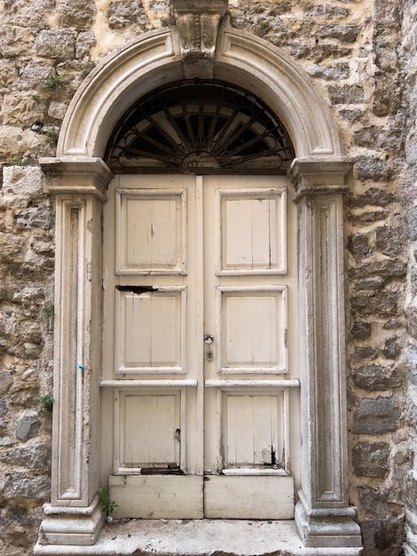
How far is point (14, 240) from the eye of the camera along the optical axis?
8.89 feet

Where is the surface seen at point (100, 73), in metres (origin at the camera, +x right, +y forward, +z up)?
(-0.72, 2.71, 1.37)

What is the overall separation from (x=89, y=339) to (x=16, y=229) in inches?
35.0

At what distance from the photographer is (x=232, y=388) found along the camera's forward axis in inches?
114

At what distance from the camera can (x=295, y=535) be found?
267 cm

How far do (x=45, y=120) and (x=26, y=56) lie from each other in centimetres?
46

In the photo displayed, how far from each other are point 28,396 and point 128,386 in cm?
65

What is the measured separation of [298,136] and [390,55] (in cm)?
82

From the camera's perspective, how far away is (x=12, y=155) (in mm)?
2752

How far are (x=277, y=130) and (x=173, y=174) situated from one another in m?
0.83

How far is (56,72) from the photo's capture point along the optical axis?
2764 millimetres

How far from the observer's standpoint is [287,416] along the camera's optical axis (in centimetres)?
285

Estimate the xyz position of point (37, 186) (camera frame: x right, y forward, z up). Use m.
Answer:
(-1.15, 2.73, 0.62)

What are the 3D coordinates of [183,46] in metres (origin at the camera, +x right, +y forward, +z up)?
(-0.17, 2.72, 1.55)

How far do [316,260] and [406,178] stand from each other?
2.65ft

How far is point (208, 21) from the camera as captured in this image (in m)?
2.69

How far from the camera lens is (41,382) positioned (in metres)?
2.71

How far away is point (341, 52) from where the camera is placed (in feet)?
9.04
